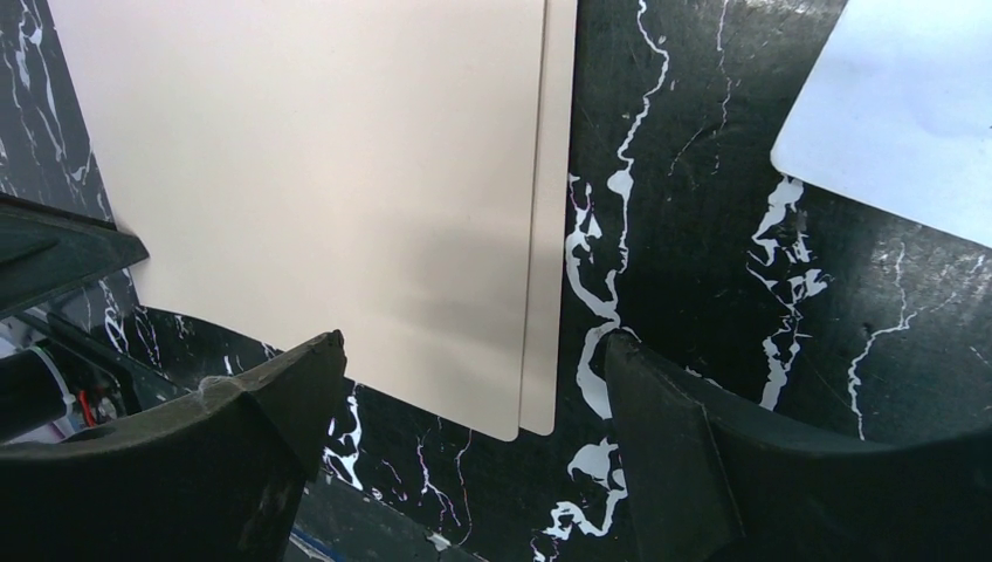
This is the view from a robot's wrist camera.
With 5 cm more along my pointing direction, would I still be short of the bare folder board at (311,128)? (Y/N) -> Y.
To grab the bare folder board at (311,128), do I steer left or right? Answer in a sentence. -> I'd say left.
